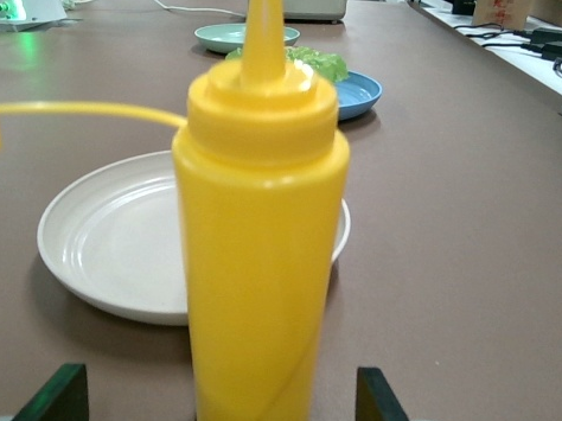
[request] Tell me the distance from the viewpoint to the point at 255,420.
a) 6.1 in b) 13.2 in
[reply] a) 6.1 in
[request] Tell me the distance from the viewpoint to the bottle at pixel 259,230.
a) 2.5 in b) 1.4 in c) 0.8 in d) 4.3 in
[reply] d) 4.3 in
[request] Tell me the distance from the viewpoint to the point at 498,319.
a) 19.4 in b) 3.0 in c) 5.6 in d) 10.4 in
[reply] d) 10.4 in
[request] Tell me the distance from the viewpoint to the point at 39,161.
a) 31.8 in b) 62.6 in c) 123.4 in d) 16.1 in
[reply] d) 16.1 in
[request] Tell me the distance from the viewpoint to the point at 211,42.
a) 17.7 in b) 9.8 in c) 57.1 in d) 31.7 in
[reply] d) 31.7 in
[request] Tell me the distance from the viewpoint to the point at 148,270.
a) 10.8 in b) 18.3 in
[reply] a) 10.8 in
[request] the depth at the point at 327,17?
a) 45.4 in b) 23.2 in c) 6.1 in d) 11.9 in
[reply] a) 45.4 in
